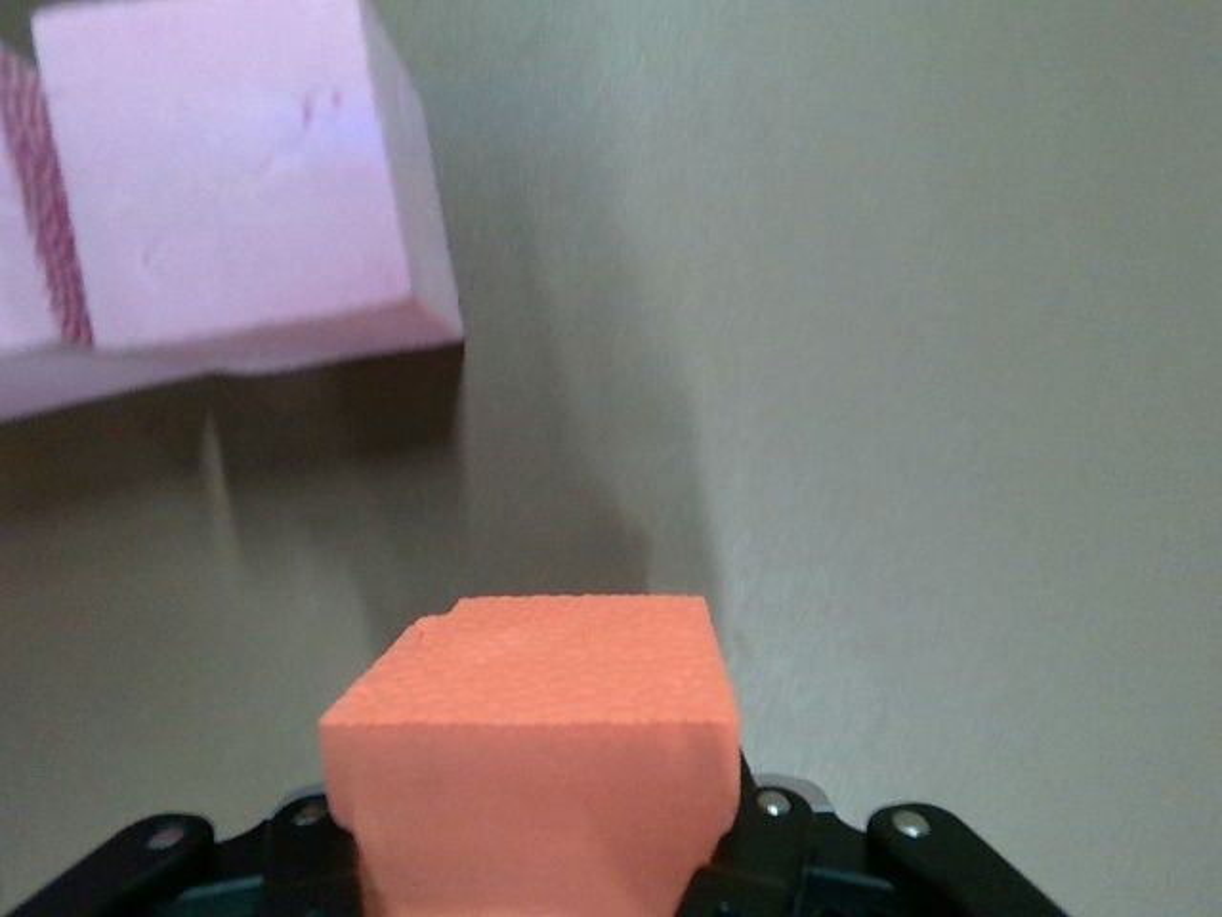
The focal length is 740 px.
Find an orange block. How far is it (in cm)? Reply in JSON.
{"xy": [531, 759], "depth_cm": 9.8}
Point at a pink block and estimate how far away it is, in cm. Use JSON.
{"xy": [243, 144], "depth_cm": 13.4}
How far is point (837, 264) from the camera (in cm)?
19.7
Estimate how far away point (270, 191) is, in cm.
13.4
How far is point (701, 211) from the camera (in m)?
0.196
